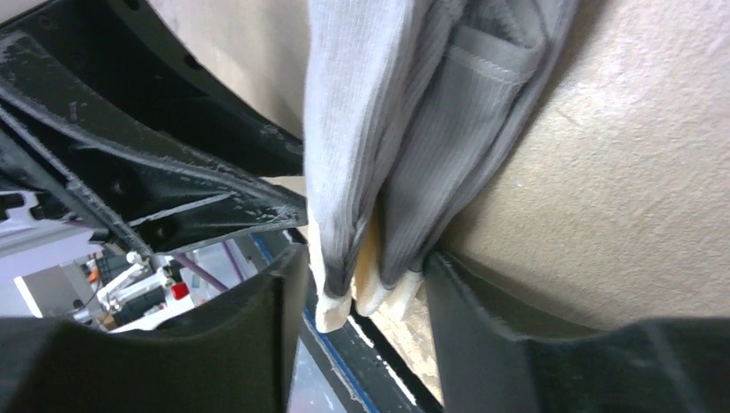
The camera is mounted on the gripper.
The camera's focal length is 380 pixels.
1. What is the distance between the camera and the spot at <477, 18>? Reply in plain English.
Depth: 0.092 m.
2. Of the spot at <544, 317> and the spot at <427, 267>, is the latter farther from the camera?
yes
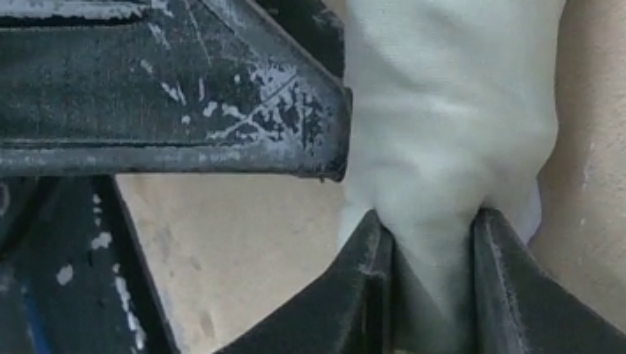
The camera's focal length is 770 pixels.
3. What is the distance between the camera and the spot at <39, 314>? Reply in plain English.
Depth: 0.323 m.
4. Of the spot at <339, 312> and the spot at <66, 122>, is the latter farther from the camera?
yes
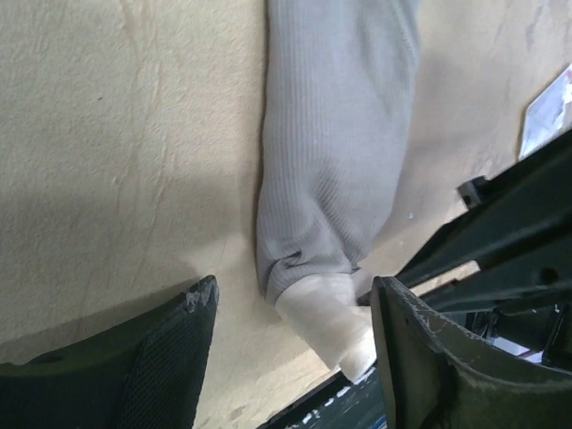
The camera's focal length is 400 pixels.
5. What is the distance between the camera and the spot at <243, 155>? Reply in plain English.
Depth: 0.155 m.
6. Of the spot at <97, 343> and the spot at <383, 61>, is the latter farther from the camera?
yes
